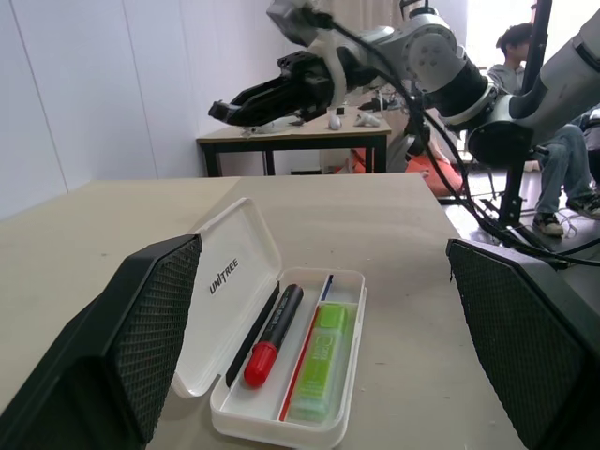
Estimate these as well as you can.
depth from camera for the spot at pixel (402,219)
Roughly 0.518 m from the viewpoint.
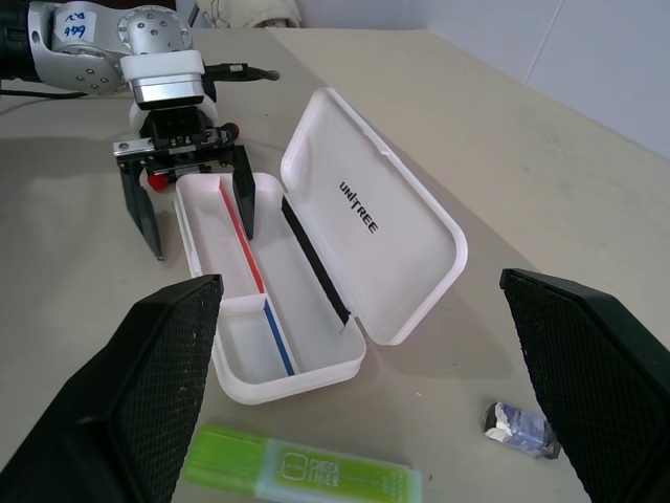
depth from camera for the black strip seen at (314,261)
Roughly 0.295 m from the viewpoint.
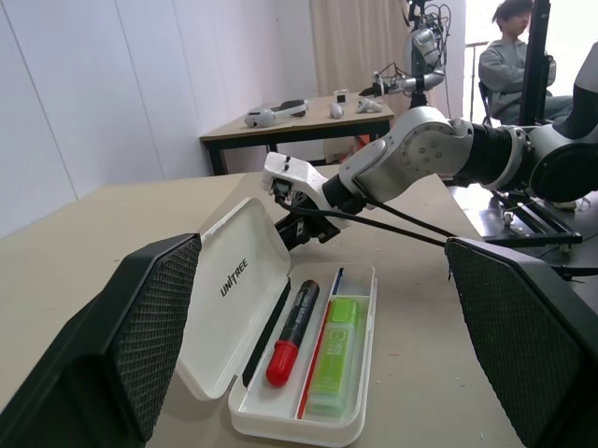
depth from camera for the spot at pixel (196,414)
Roughly 0.235 m from the viewpoint.
